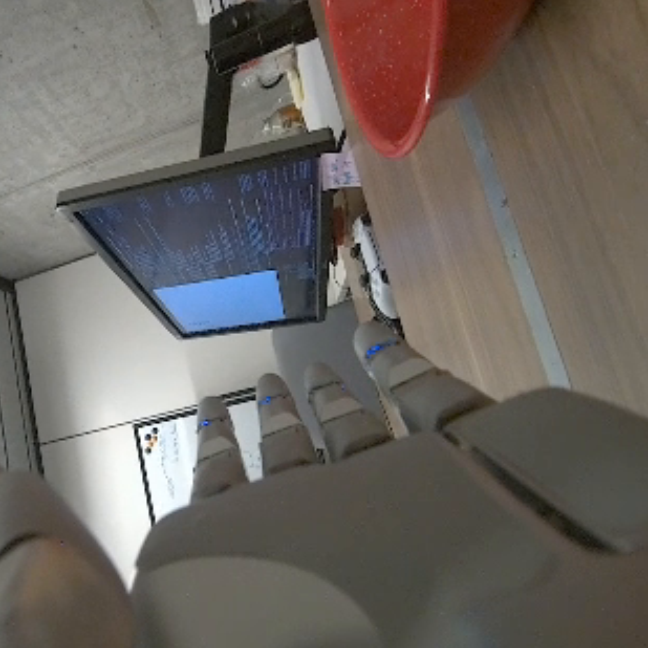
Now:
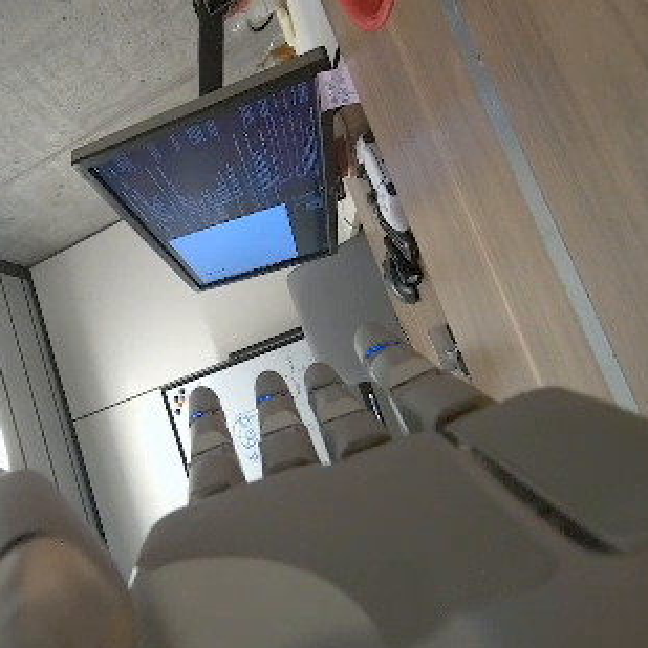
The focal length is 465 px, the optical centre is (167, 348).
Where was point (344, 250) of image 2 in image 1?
[332, 316]
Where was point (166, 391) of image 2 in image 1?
[139, 427]
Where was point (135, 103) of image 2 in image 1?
[138, 138]
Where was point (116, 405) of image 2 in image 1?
[87, 434]
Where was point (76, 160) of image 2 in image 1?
[63, 201]
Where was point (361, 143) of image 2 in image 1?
[359, 224]
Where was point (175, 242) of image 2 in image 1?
[160, 291]
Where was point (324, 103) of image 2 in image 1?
[324, 183]
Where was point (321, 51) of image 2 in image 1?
[328, 132]
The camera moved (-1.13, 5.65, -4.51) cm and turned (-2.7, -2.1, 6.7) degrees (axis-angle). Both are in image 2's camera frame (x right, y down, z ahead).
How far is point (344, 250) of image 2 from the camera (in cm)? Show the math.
In image 1: (332, 316)
Lens distortion: small, but non-square pixels can throw off triangulation
Estimated depth: about 155.8 cm
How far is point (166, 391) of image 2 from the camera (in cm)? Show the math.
In image 1: (139, 427)
Lens distortion: small, but non-square pixels can throw off triangulation
Estimated depth: about 231.3 cm
